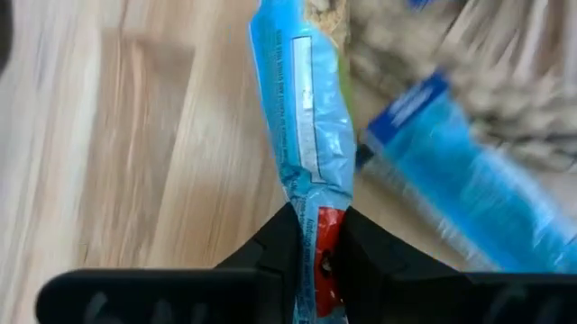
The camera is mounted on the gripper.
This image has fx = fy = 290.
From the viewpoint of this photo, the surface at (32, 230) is 4.8 in away.
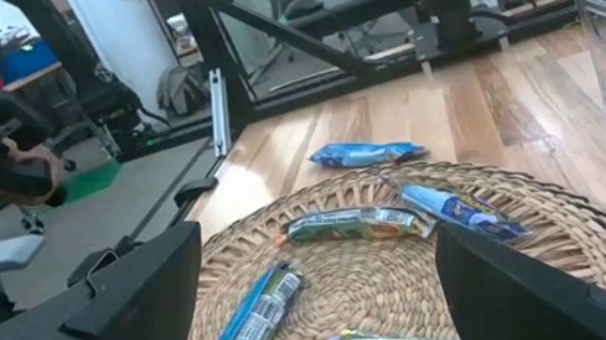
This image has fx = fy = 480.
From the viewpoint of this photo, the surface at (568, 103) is 19.0 in away.
